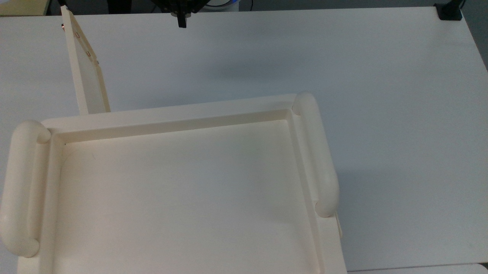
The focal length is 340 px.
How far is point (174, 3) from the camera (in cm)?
60.8
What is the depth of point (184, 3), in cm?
60.5
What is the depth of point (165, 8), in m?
0.624
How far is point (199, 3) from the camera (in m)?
0.612
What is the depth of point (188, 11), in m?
0.638
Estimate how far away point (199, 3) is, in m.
0.612
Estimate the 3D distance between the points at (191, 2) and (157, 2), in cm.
6.3
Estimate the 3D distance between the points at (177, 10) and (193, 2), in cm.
3.3
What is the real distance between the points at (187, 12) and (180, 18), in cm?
2.3
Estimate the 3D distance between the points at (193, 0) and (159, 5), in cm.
6.4
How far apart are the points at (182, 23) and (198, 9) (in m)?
0.051
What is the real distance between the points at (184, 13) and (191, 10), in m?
0.015
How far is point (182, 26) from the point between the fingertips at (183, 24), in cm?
1.0
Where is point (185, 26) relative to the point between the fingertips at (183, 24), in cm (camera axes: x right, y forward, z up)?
0.6, -1.1, -0.7
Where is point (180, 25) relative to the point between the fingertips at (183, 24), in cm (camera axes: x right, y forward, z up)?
-0.2, -1.4, -0.6
